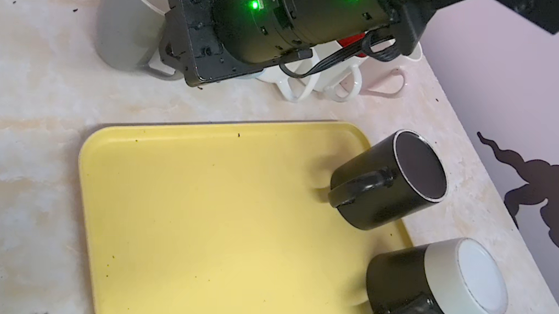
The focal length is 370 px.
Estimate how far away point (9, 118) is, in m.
0.303
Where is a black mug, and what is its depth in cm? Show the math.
Position in the image: (391, 181)
Endpoints: (340, 212), (436, 155)
Span in pixels = sqrt((436 - 340)^2 + (212 - 155)^2) = 112 px
Actual span ≈ 11.9 cm
Depth = focal length * actual span / span in pixels = 370 * 11.9 / 112 = 39.3 cm
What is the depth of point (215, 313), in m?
0.311
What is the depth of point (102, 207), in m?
0.305
